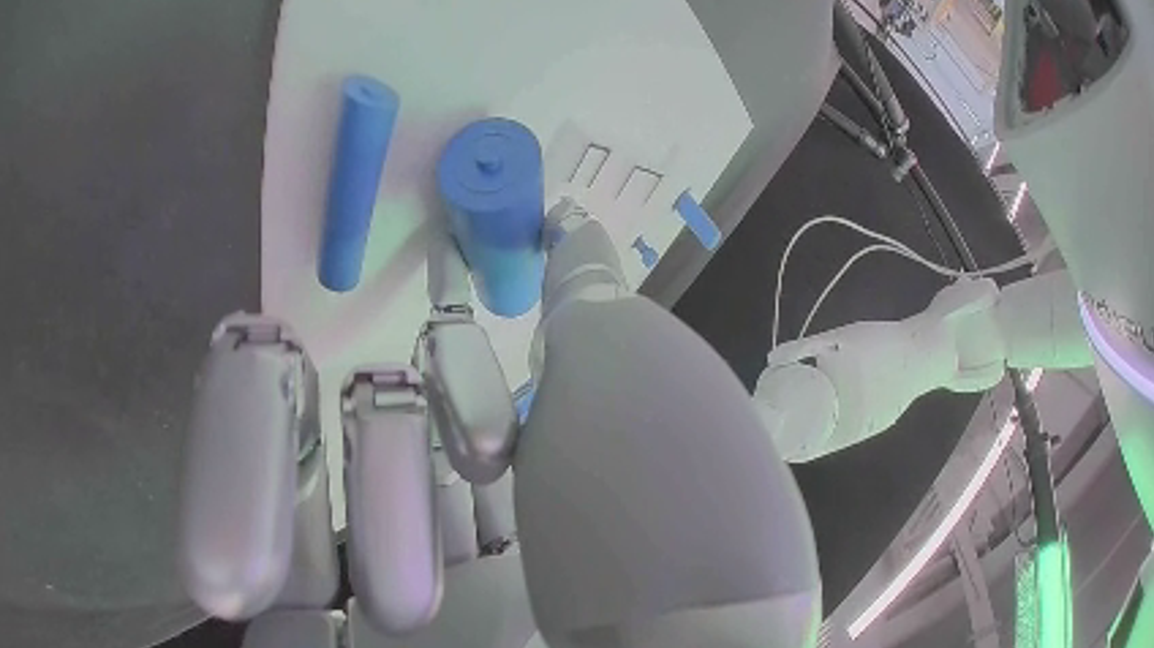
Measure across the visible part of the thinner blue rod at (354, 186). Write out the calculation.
Physical span ≈ 4.9 cm
Edge pixels: (336, 289), (374, 80)
Span in pixels = √((374 - 336)² + (289 - 80)²) = 212 px
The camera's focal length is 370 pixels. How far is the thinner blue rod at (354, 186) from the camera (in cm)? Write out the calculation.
Depth = focal length × physical span / span in pixels = 370 × 4.9 / 212 = 8.6 cm
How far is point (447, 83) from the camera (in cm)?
9.7
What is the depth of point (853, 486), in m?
0.804
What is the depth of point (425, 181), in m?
0.117
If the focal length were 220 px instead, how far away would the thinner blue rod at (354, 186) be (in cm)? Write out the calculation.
Depth = focal length × physical span / span in pixels = 220 × 4.9 / 212 = 5.1 cm
